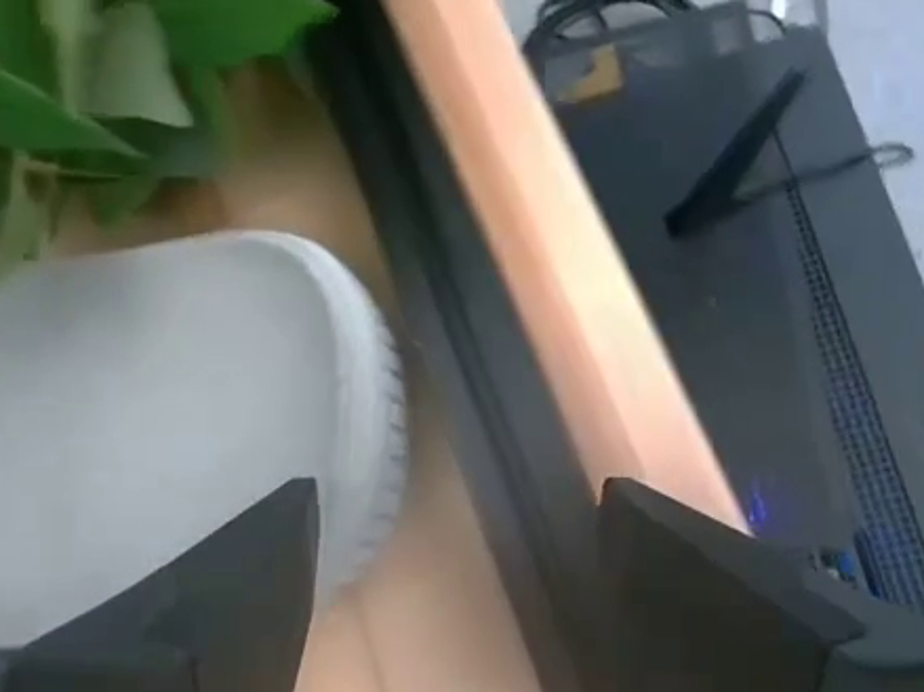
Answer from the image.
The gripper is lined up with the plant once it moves 71 mm to the left and 59 mm up.
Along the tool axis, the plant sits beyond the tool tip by 14 mm.
